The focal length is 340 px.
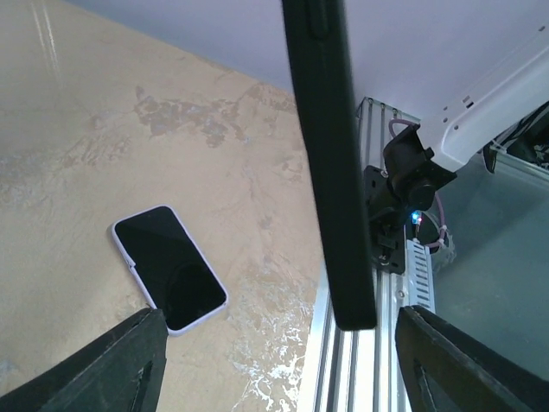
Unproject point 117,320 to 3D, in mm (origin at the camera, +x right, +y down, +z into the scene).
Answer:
(-158, 114, 337)

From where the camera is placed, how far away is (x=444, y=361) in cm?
7.1

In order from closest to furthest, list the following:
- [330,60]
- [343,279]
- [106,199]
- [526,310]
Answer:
[330,60] < [343,279] < [106,199] < [526,310]

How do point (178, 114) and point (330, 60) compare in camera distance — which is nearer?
point (330, 60)

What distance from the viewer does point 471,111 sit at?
362mm

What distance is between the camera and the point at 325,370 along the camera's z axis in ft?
1.21

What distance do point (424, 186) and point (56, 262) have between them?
1.395ft

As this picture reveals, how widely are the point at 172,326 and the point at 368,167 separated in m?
0.41

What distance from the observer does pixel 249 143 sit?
0.55 meters

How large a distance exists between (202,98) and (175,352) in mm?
415

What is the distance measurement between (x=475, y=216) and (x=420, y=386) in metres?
0.62

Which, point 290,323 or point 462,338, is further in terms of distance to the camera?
point 290,323

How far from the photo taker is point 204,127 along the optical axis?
0.54 metres

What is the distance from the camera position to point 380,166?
615 mm

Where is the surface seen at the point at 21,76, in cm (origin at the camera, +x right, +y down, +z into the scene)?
(-37.1, -19.0, 49.1)

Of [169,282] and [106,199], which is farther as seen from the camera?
[106,199]

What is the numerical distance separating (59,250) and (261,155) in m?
0.30

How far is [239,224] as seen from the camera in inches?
17.67

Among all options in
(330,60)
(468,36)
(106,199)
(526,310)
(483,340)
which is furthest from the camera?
(468,36)

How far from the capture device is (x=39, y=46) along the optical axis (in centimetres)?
54.0

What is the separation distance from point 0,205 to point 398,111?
72.3 cm

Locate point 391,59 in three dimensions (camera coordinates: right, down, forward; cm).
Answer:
(23.2, -29.2, 66.5)

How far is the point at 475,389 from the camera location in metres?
0.06
